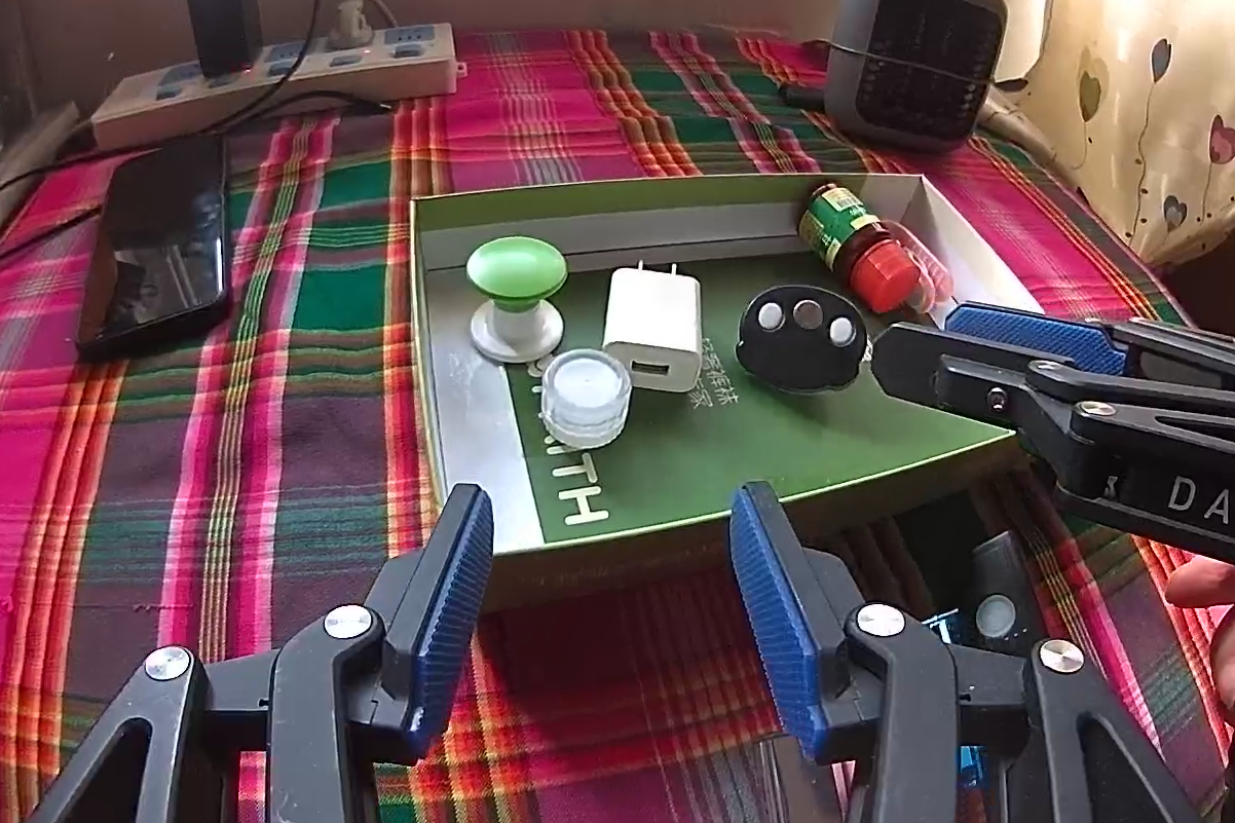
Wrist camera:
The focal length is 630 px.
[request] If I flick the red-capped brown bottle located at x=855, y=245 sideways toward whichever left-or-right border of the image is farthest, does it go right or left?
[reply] left
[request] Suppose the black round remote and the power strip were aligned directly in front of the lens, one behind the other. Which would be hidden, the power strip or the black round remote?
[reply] the power strip
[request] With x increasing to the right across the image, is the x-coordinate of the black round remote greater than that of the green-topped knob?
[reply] yes
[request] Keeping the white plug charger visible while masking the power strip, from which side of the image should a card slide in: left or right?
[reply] left
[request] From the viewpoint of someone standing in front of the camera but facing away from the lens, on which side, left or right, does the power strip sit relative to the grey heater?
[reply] left
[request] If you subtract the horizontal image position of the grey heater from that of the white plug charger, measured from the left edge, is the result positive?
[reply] no
